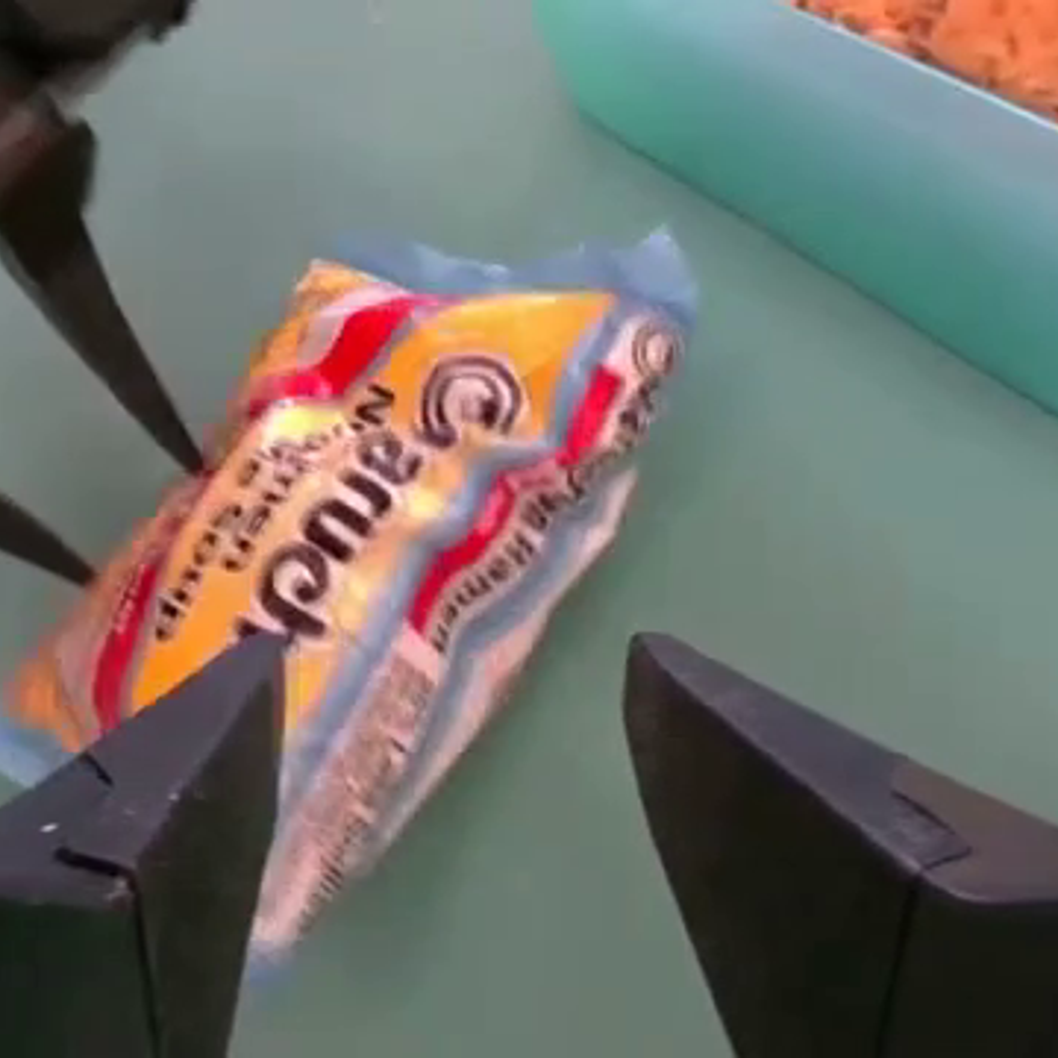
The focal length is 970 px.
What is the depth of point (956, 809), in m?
0.067
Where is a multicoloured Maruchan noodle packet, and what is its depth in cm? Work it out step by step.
Position in the image: (386, 530)
Opposite edges: (231, 430), (530, 648)
Size in the image = √((530 − 231)² + (648 − 430)²) = 370 px
True size ≈ 6.9 cm
Depth = focal length × true size ÷ size in the image = 970 × 6.9 ÷ 370 = 18.1 cm
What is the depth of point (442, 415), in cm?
17.2
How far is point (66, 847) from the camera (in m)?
0.063
